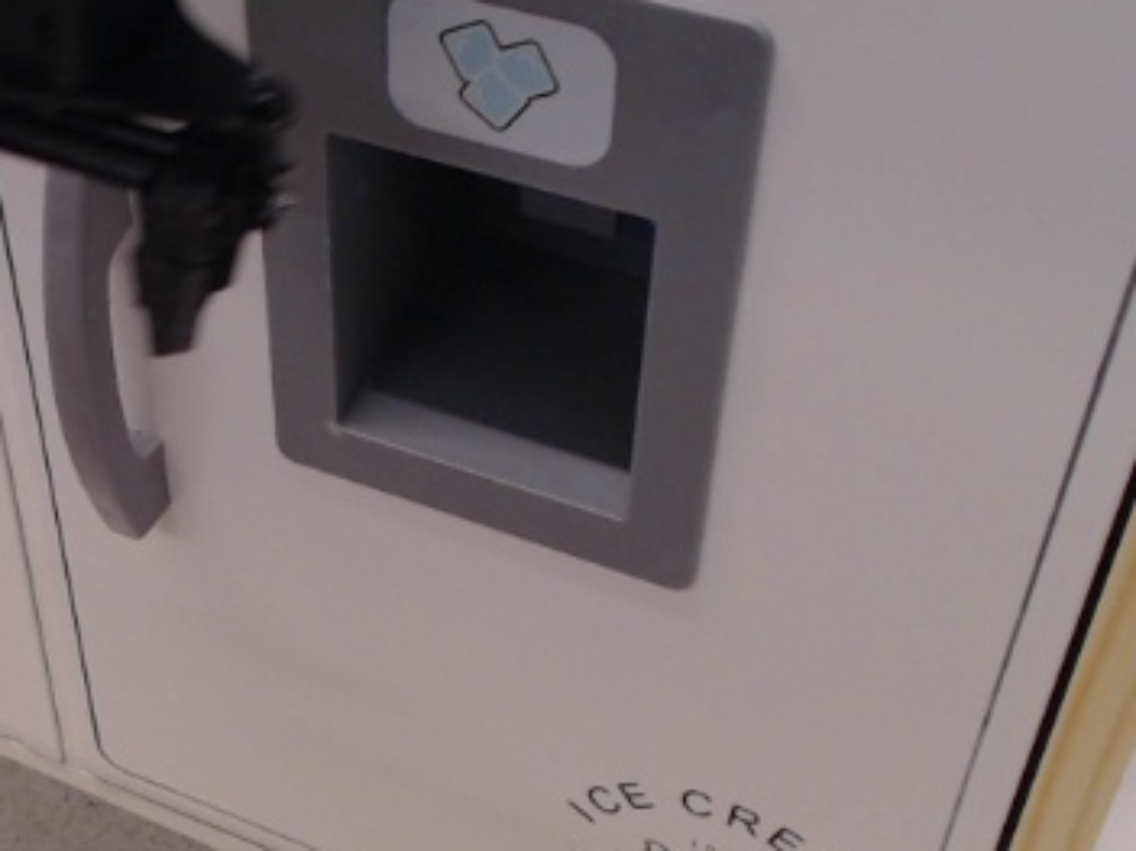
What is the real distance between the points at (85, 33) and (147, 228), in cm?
4.2
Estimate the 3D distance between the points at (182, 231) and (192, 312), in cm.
2.5
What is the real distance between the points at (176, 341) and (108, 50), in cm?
6.7
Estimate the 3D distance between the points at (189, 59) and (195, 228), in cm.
3.2
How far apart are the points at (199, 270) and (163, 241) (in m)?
0.009
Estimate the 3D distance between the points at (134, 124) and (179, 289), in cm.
3.4
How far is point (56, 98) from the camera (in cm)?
37.5
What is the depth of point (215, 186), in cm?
38.0
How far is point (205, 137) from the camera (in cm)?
38.3
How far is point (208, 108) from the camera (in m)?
0.372
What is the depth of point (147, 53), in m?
0.380
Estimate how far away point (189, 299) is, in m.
0.404
